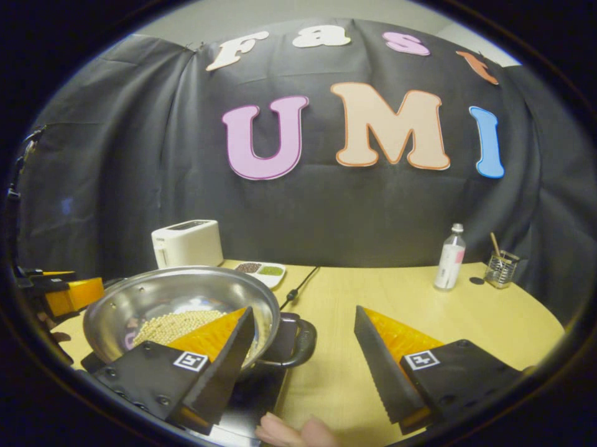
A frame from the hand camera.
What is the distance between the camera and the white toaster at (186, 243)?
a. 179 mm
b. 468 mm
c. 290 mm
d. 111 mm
b
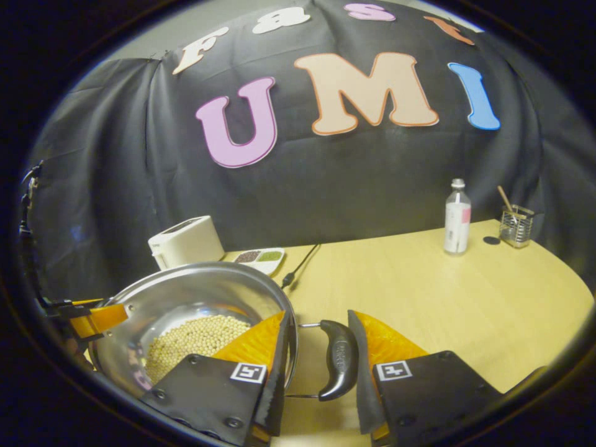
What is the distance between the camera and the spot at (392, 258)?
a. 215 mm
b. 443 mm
b
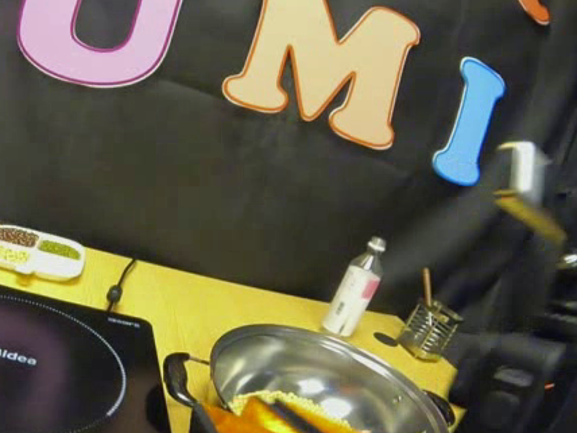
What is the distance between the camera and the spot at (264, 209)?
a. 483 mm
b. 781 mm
b
